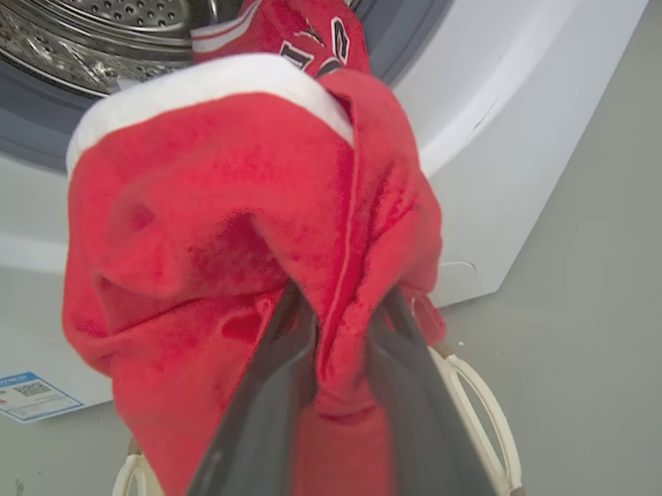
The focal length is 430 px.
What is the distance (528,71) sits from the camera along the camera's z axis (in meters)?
0.29

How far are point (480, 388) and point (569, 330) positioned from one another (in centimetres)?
28.6

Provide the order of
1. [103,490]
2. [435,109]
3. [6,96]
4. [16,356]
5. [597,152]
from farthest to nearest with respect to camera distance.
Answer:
[597,152] → [103,490] → [16,356] → [435,109] → [6,96]

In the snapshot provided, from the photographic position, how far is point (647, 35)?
1022 mm

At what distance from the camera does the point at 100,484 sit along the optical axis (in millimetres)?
473

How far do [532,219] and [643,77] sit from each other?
778 mm

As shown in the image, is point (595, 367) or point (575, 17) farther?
point (595, 367)

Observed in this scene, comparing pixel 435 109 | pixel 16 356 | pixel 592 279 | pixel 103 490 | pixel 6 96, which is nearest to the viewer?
pixel 6 96

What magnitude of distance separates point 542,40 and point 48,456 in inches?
24.88

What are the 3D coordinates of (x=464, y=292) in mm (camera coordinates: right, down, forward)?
(168, 56, 537)

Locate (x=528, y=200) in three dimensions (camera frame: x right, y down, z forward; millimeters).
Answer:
(193, -47, 416)

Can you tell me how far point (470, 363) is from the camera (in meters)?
0.55

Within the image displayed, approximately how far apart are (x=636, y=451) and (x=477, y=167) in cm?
39.9

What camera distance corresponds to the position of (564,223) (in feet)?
2.26

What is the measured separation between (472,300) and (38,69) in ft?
1.78

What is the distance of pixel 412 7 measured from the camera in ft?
0.85

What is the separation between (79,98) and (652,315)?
2.332 feet

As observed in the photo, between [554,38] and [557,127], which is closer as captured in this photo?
[554,38]

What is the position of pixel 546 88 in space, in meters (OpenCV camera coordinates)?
(0.157, -0.117, 0.308)

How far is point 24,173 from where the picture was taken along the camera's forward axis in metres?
0.28

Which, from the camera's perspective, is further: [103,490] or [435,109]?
[103,490]

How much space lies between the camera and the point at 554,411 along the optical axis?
1.667 feet

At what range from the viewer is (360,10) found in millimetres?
312
